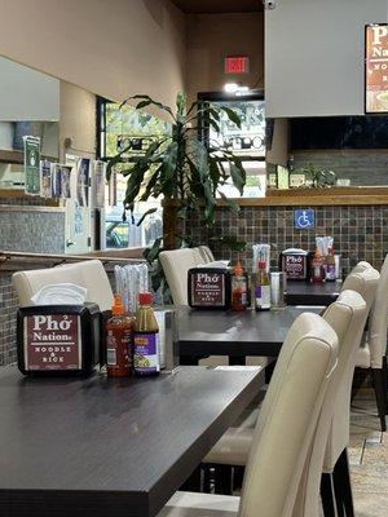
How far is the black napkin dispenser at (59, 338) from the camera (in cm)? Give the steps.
Endpoints: (16, 339), (102, 339)
Real size ≈ 20.4 cm
Size in pixels = 102 - 16 = 86 px
Focal length ≈ 830 px
Depth = focal length × real size / size in pixels = 830 × 20.4 / 86 = 196.9 cm
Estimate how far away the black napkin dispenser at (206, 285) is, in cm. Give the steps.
Endpoints: (187, 289), (231, 289)
Real size ≈ 17.5 cm
Size in pixels = 231 - 187 = 44 px
Depth = focal length × real size / size in pixels = 830 × 17.5 / 44 = 330.1 cm
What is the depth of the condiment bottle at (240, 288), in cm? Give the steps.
Endpoints: (239, 258), (239, 311)
Real size ≈ 20.6 cm
Size in pixels = 311 - 258 = 53 px
Depth = focal length × real size / size in pixels = 830 × 20.6 / 53 = 322.6 cm
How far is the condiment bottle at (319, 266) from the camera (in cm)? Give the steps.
Endpoints: (317, 249), (316, 283)
Real size ≈ 19.2 cm
Size in pixels = √((317 - 316)² + (283 - 249)²) = 34 px
Depth = focal length × real size / size in pixels = 830 × 19.2 / 34 = 468.7 cm
